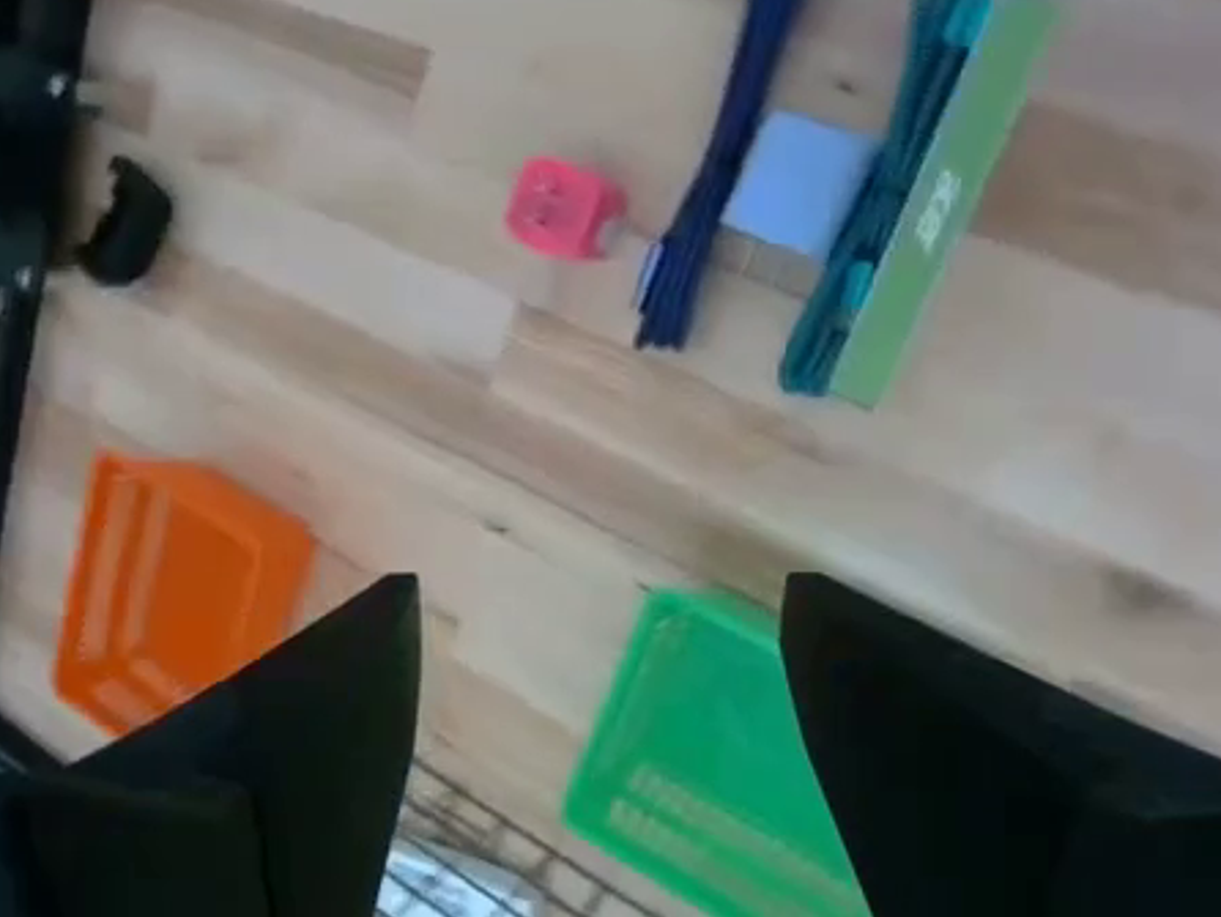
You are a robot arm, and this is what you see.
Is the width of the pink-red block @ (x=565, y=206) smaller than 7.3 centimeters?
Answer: Yes.
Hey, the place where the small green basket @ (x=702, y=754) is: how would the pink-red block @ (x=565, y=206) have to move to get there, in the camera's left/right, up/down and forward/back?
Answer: 6.2 centimeters right / 22.5 centimeters down / 4.7 centimeters forward.
